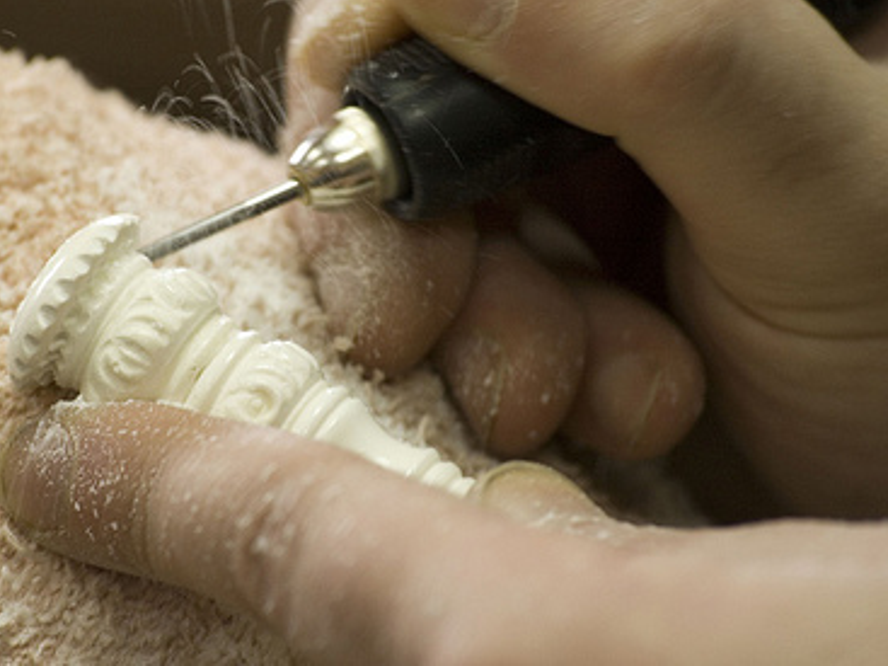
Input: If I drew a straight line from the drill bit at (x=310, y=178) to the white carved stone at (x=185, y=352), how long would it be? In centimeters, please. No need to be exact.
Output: 3 centimeters.
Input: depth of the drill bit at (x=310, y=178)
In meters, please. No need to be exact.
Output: 0.21 meters.
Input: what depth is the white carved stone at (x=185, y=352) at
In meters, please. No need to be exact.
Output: 0.20 meters.
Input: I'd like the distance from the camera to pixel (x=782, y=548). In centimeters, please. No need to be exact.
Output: 16 centimeters.
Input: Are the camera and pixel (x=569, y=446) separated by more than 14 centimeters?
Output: Yes.
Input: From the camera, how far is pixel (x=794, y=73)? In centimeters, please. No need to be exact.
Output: 21 centimeters.
